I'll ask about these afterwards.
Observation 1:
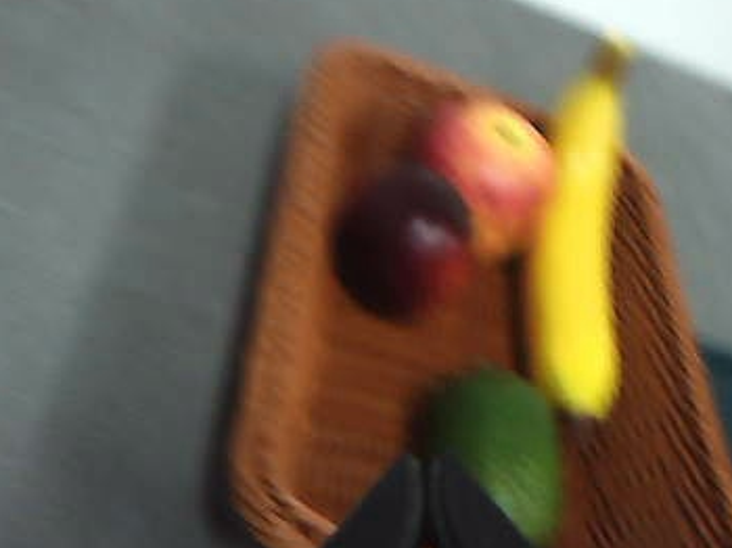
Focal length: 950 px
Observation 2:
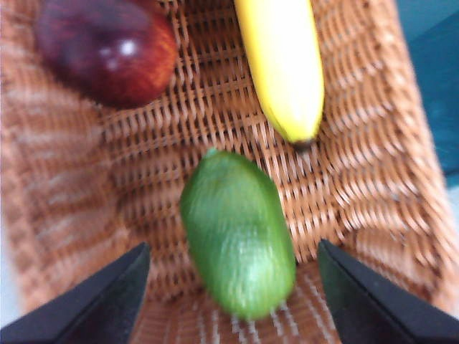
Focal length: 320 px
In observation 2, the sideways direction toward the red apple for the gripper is left.
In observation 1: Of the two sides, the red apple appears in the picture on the right.
